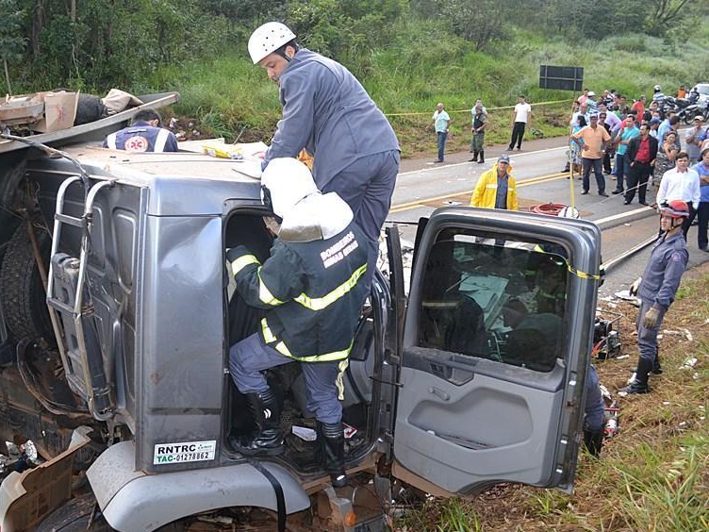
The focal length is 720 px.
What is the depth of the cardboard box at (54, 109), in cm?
441.8
